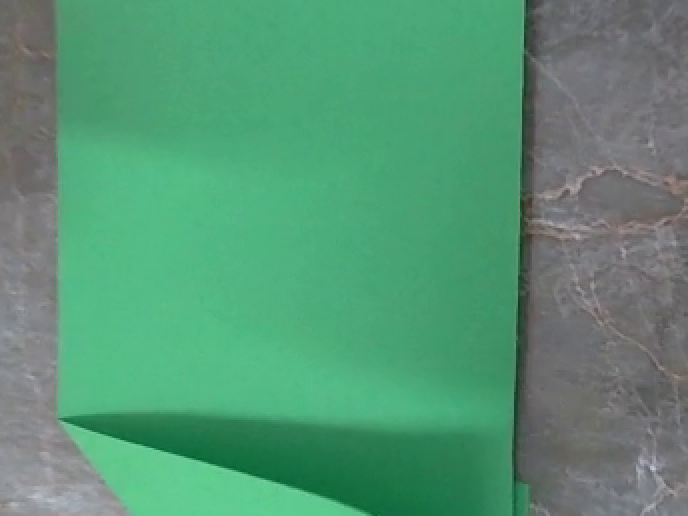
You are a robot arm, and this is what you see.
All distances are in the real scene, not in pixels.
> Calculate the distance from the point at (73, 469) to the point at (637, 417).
12.7 cm
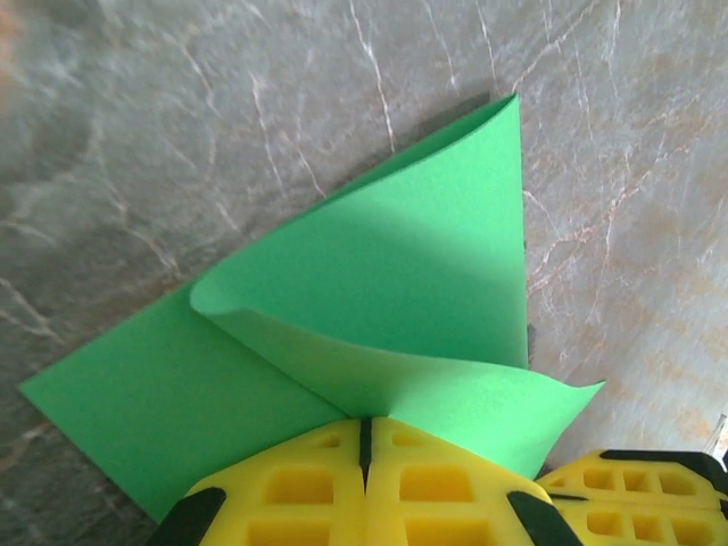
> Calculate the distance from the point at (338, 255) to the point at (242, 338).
2.1 cm
